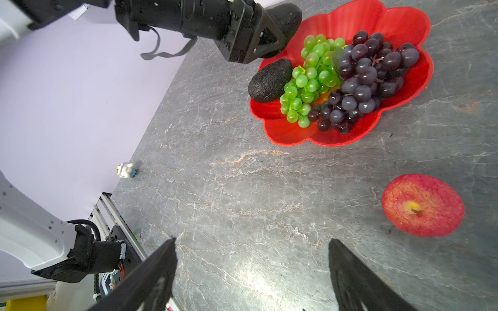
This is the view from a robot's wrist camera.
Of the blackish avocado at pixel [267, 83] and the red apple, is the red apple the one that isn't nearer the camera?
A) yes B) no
B
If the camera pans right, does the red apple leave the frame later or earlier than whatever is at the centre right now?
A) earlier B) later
B
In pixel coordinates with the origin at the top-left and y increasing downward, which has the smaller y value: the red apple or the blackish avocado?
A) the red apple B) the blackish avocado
B
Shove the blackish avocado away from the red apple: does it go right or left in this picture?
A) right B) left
B
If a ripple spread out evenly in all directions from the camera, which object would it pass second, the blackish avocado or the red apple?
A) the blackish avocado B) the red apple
A
